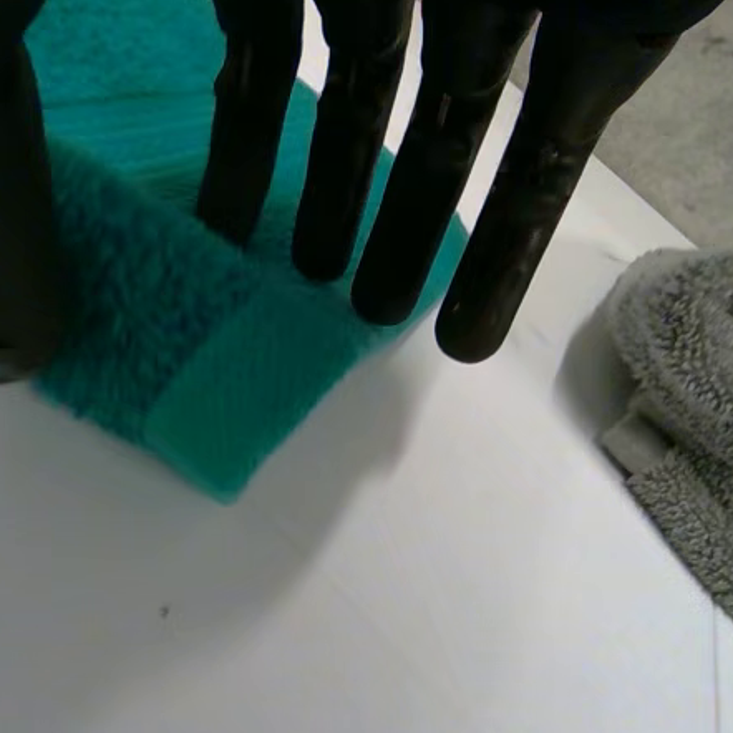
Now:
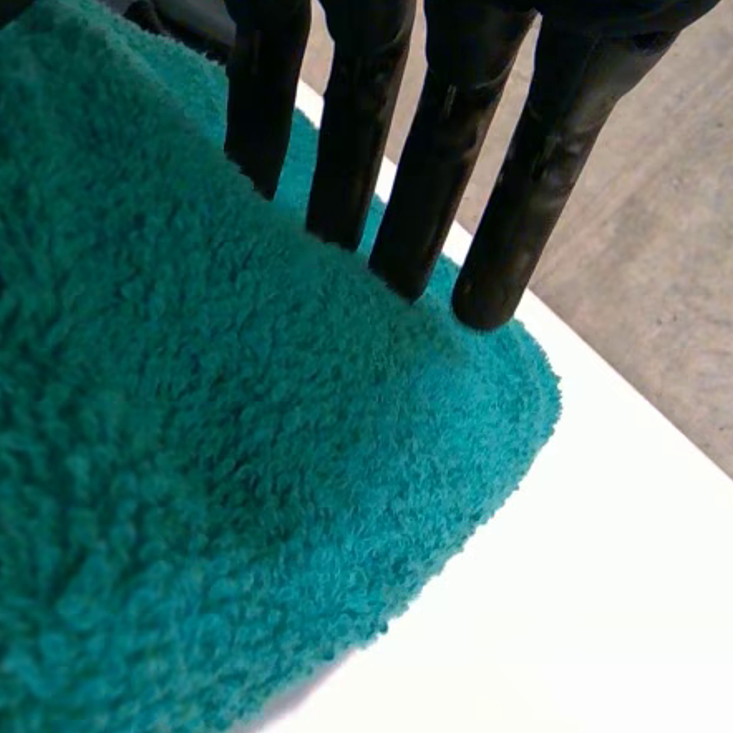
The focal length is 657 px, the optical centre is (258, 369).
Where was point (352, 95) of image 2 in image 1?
moved
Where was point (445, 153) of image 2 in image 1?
moved
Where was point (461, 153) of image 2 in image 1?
moved
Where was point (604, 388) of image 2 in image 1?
out of view
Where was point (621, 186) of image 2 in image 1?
out of view
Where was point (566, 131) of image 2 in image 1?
on the gripper
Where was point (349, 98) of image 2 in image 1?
moved
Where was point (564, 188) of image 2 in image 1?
on the gripper
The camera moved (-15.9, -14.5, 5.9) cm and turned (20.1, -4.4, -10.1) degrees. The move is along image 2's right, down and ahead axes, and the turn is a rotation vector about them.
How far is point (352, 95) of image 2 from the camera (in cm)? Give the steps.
Same point in image 1: it moved, so can't triangulate
Estimated depth ≈ 12.9 cm
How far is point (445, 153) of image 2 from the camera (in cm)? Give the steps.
Same point in image 1: it moved, so can't triangulate
Estimated depth ≈ 12.5 cm
